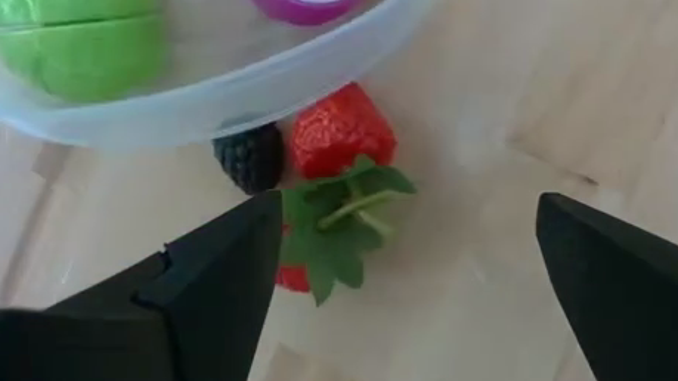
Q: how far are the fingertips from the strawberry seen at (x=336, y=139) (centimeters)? 4.0 centimetres.
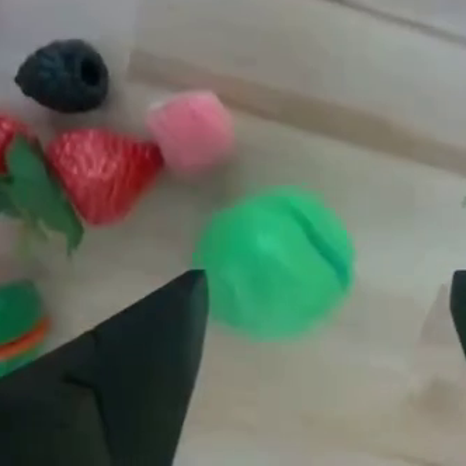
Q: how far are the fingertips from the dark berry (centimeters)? 10.9 centimetres.
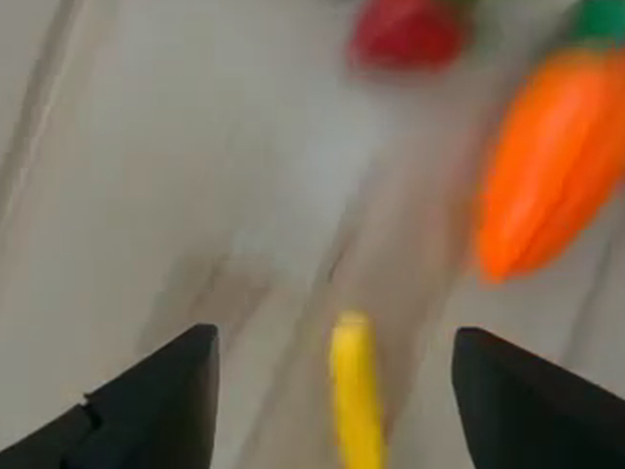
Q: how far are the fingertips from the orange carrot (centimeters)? 8.8 centimetres.
